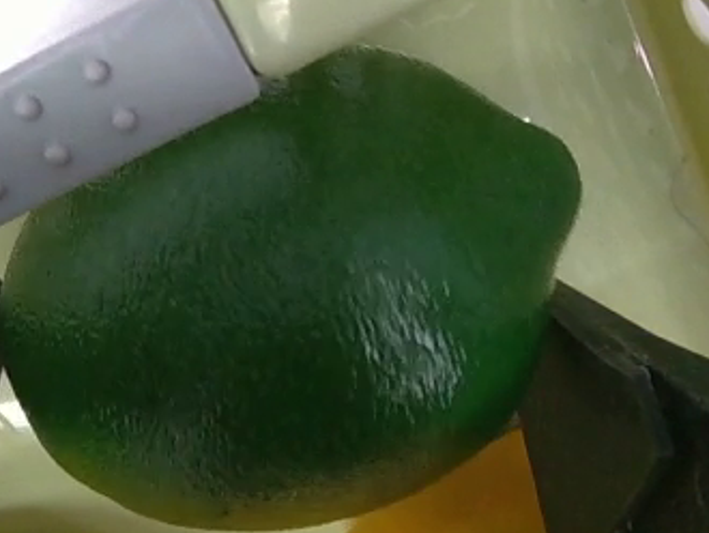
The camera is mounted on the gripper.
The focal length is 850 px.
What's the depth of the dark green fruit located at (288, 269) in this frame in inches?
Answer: 4.0 inches
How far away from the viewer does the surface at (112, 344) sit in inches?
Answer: 4.1 inches
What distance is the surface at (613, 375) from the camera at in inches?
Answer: 4.1 inches
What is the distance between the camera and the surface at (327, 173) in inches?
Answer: 3.9 inches
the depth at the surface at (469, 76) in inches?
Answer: 5.9 inches
